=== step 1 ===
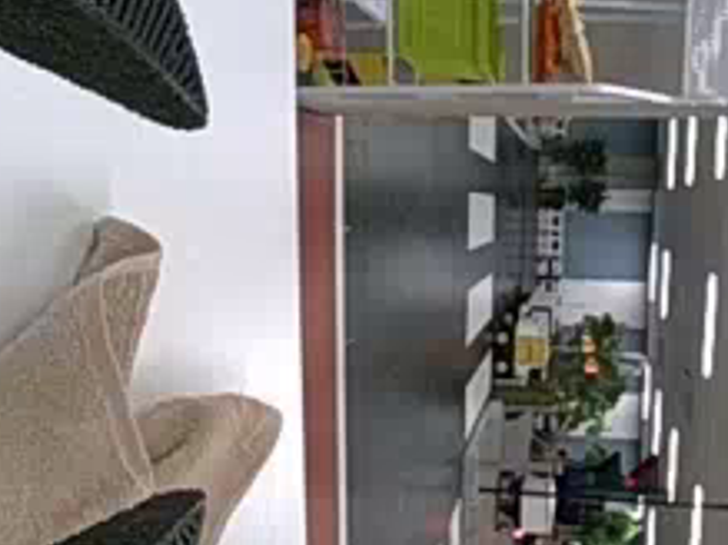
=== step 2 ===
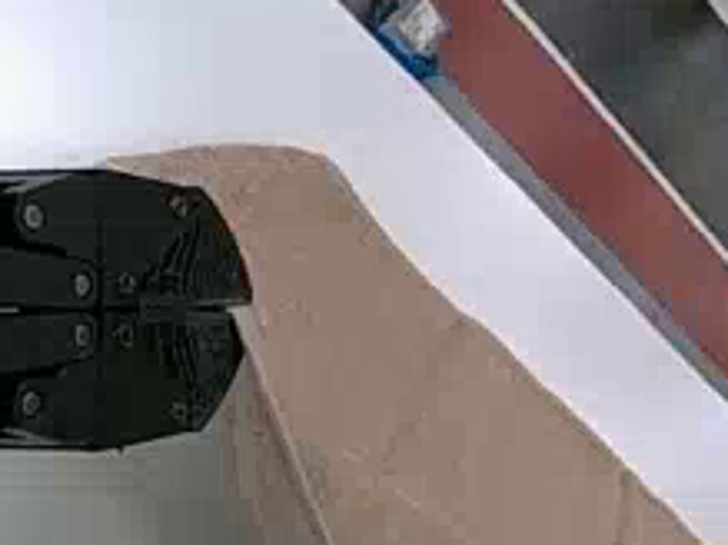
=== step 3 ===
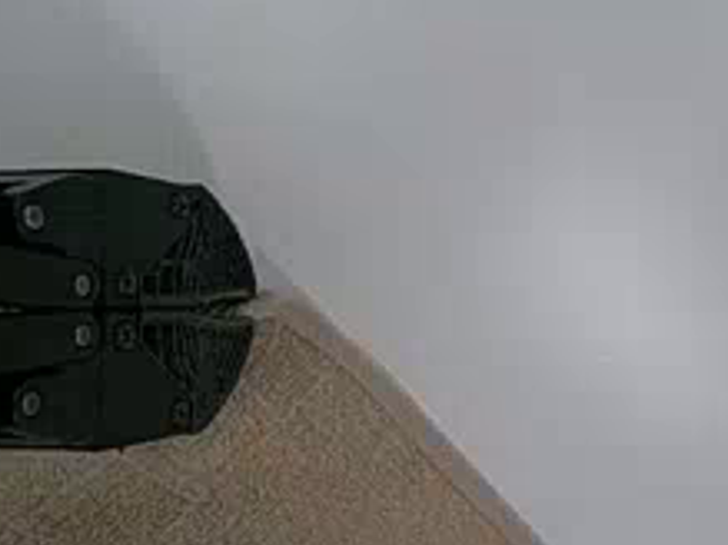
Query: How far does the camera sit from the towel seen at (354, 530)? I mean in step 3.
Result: 0.22 m
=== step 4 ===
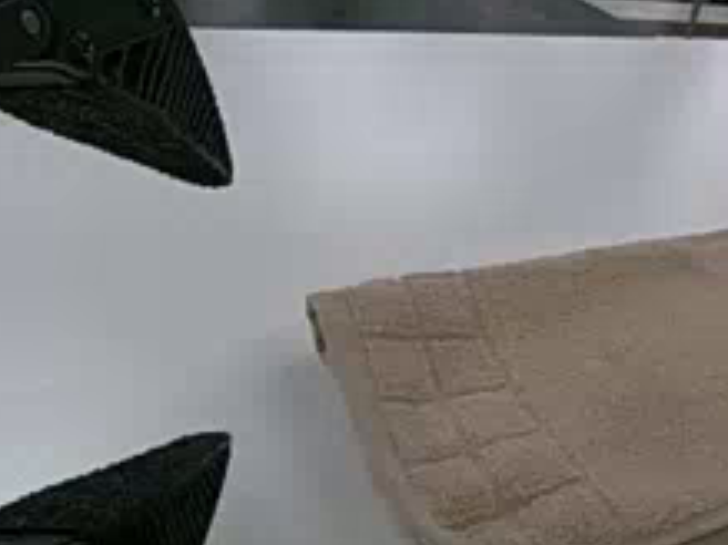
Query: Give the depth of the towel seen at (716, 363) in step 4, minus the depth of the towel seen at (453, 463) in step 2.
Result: -0.12 m
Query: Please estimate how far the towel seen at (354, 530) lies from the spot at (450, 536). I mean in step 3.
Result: 0.04 m
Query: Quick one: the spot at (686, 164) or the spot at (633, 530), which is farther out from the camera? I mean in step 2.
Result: The spot at (686, 164)
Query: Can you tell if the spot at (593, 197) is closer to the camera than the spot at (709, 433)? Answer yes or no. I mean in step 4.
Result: No
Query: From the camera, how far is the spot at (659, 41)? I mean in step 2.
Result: 4.31 m
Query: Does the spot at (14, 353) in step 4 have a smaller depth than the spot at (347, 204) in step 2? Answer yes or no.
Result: Yes
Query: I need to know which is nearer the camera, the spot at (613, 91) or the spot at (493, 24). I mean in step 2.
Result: The spot at (493, 24)
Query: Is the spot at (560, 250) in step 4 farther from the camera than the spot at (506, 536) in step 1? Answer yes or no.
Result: No
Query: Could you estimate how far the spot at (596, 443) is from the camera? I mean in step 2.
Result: 0.52 m
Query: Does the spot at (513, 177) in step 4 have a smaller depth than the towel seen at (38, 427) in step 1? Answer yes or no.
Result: No
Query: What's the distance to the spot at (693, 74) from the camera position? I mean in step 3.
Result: 0.30 m
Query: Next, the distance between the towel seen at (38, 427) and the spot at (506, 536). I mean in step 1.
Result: 7.67 m
